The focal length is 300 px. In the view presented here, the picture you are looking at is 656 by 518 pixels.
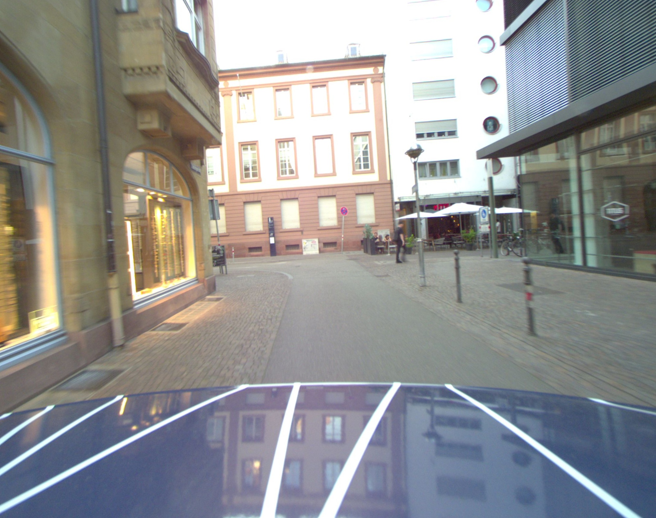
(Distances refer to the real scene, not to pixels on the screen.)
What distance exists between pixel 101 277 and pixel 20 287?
2.59ft

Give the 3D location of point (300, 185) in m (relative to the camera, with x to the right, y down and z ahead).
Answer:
(-2.03, -5.34, 20.86)

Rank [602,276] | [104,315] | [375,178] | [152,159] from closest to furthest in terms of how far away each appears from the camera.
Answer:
[104,315] < [152,159] < [602,276] < [375,178]

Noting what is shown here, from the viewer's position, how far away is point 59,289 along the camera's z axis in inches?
127

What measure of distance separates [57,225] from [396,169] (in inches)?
808

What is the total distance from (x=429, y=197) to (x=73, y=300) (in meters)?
21.3

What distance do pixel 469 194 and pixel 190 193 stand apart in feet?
65.4

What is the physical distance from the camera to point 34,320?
3270 millimetres

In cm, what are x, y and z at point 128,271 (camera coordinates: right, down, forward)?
(-408, 25, 567)

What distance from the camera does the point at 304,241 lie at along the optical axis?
2093cm

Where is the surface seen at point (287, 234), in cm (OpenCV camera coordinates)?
(-303, -181, 2110)

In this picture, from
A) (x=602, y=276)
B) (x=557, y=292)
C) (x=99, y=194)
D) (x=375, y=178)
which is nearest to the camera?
(x=99, y=194)

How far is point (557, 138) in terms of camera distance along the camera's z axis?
341 inches

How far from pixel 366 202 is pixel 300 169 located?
5.34 metres

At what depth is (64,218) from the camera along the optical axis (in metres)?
3.19

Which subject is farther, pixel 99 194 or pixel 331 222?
pixel 331 222

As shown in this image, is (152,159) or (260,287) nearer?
(152,159)

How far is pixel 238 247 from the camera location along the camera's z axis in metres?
21.0

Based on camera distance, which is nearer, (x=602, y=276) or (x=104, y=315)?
(x=104, y=315)

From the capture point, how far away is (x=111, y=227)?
399 cm

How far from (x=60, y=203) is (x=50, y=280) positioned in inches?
35.9

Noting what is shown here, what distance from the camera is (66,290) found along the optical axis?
325cm

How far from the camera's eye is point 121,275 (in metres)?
4.21
